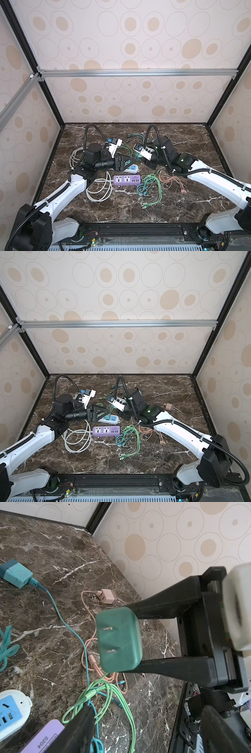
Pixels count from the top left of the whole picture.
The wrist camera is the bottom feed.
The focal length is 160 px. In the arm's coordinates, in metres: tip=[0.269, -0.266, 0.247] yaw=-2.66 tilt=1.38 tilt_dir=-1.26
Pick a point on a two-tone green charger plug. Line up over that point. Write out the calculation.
Two-tone green charger plug: at (119, 641)
Where the gripper would land: (145, 715)
Gap right in the picture ≈ -0.027 m
Gap up in the picture ≈ 0.038 m
Picture right, in the arm's axes = (cos(yaw), sin(yaw)) = (cos(-2.66), sin(-2.66)) = (-0.886, -0.463)
Picture up, in the arm's axes = (-sin(yaw), cos(yaw)) = (0.463, -0.886)
Move = gap right * picture right + gap up * picture up = -0.027 * (-0.886, -0.463) + 0.038 * (0.463, -0.886) = (0.042, -0.021) m
Goal = tip + move = (0.269, -0.266) + (0.042, -0.021) = (0.311, -0.287) m
Distance to move = sqrt(0.042^2 + (-0.021)^2) = 0.047 m
Lined up already (within 0.02 m)? 0.047 >= 0.02, so no
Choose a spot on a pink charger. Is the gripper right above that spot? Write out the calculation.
Pink charger: at (107, 596)
Where the gripper would land: (145, 715)
Gap right in the picture ≈ 0.024 m, after correcting for the viewing angle (in raw pixels, the point is left of the landing spot)
Gap up in the picture ≈ 0.394 m
Picture right, in the arm's axes = (cos(yaw), sin(yaw)) = (cos(-2.66), sin(-2.66)) = (-0.886, -0.463)
Picture up, in the arm's axes = (-sin(yaw), cos(yaw)) = (0.463, -0.886)
Move = gap right * picture right + gap up * picture up = 0.024 * (-0.886, -0.463) + 0.394 * (0.463, -0.886) = (0.161, -0.360) m
Goal = tip + move = (0.269, -0.266) + (0.161, -0.360) = (0.430, -0.626) m
Distance to move = sqrt(0.161^2 + (-0.360)^2) = 0.394 m
Lined up (within 0.02 m)? 0.394 >= 0.02, so no
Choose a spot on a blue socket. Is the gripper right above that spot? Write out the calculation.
Blue socket: at (2, 714)
Where the gripper would land: (145, 715)
Gap right in the picture ≈ -0.061 m
Gap up in the picture ≈ 0.047 m
Picture right, in the arm's axes = (cos(yaw), sin(yaw)) = (cos(-2.66), sin(-2.66)) = (-0.886, -0.463)
Picture up, in the arm's axes = (-sin(yaw), cos(yaw)) = (0.463, -0.886)
Move = gap right * picture right + gap up * picture up = -0.061 * (-0.886, -0.463) + 0.047 * (0.463, -0.886) = (0.076, -0.013) m
Goal = tip + move = (0.269, -0.266) + (0.076, -0.013) = (0.345, -0.279) m
Distance to move = sqrt(0.076^2 + (-0.013)^2) = 0.077 m
Lined up (within 0.02 m)? 0.077 >= 0.02, so no
